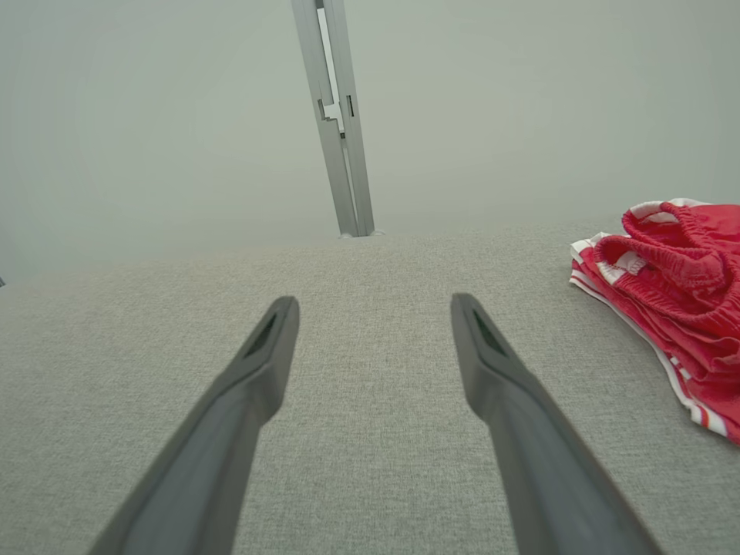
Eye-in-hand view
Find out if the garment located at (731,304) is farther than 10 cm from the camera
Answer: Yes
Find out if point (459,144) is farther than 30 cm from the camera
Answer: Yes
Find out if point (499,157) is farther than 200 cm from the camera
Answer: No
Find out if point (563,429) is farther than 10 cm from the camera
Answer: No
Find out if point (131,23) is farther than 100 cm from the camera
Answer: No
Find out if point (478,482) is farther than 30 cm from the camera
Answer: No
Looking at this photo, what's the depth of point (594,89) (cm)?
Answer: 62.1
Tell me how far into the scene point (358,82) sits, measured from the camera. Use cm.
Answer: 65.3
